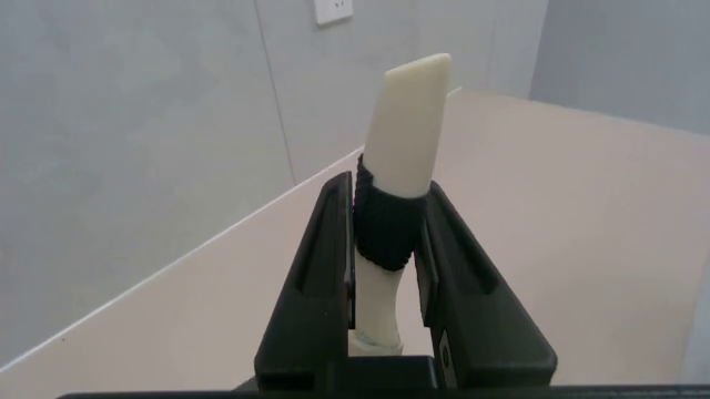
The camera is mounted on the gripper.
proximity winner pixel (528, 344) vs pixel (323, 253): pixel (528, 344)
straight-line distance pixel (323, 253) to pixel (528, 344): 4cm
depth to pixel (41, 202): 40cm
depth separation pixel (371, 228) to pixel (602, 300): 34cm
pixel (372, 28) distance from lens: 67cm
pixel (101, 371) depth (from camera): 41cm
